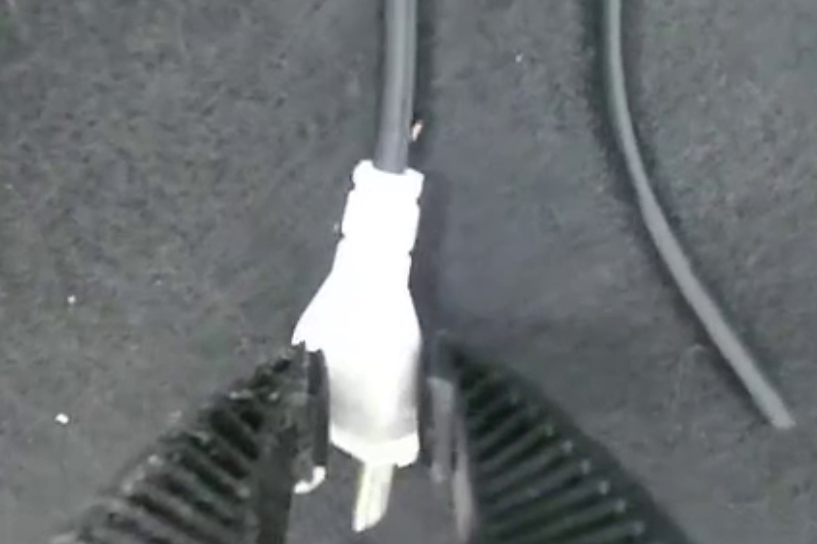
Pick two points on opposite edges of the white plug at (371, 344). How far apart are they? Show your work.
Actual size ≈ 1.7 cm
Opposite edges: (304, 344), (419, 345)
Size in the image = sqrt((419 - 304)^2 + (345 - 344)^2) = 115 px
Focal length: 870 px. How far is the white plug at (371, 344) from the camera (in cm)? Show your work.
Depth = focal length * actual size / size in the image = 870 * 1.7 / 115 = 12.9 cm
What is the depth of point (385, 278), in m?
0.12
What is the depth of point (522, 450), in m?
0.10
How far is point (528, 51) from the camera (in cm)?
11.2
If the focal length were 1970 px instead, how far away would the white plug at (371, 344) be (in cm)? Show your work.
Depth = focal length * actual size / size in the image = 1970 * 1.7 / 115 = 29.1 cm
